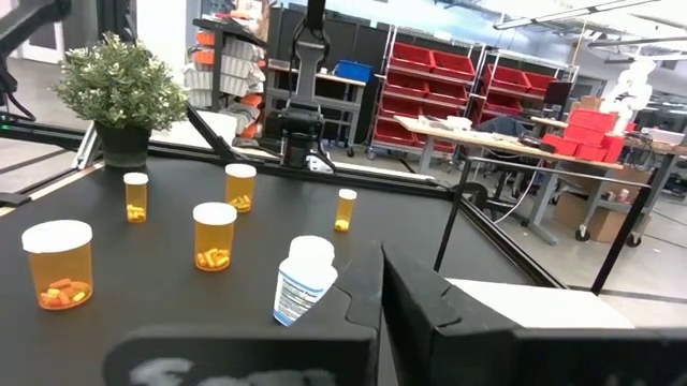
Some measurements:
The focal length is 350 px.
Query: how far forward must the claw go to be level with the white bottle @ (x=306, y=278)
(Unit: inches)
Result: 6.3
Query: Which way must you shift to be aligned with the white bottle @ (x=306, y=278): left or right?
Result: left
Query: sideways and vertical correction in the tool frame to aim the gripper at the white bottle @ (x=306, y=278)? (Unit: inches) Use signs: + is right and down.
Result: -1.8, 4.6
